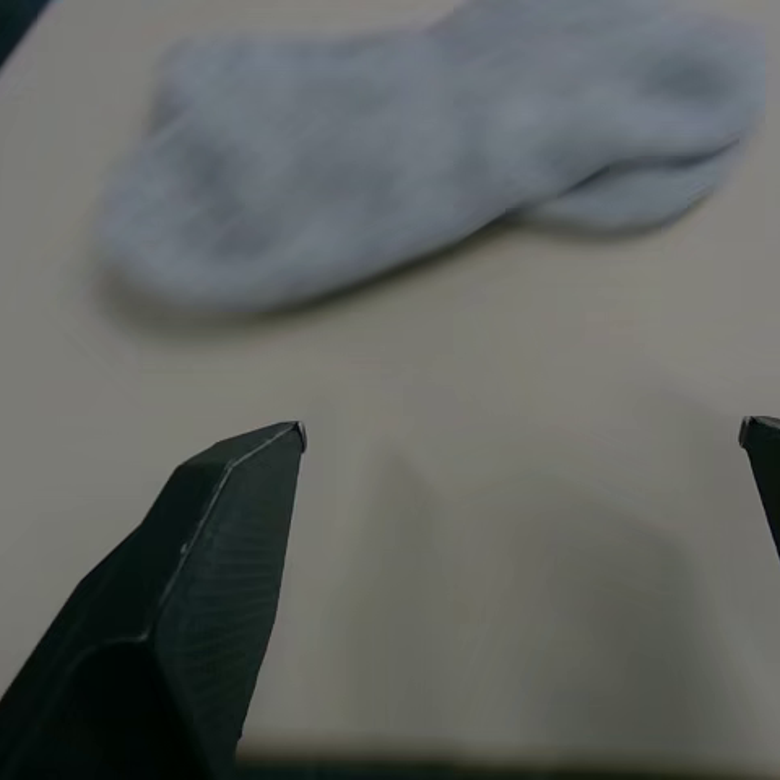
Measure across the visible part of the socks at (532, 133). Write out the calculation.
Actual size ~ 19.6 cm
Endpoints: (104, 193), (764, 101)
Size in pixels = sqrt((764 - 104)**2 + (193 - 101)**2) = 666 px
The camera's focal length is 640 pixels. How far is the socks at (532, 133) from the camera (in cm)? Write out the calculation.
Depth = focal length * actual size / size in pixels = 640 * 19.6 / 666 = 18.8 cm
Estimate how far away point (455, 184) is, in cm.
17.3
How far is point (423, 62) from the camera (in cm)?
20.7
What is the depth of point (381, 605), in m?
0.116
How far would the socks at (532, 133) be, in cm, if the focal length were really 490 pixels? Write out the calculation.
Depth = focal length * actual size / size in pixels = 490 * 19.6 / 666 = 14.4 cm
